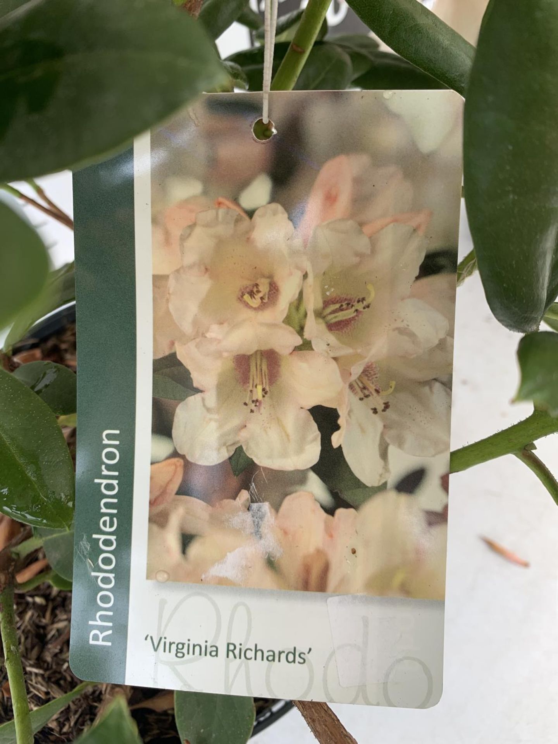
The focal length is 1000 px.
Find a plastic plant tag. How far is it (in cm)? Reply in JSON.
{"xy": [267, 398], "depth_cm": 22.0}
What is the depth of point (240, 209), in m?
0.213
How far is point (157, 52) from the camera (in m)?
0.150
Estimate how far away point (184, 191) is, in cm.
21.5
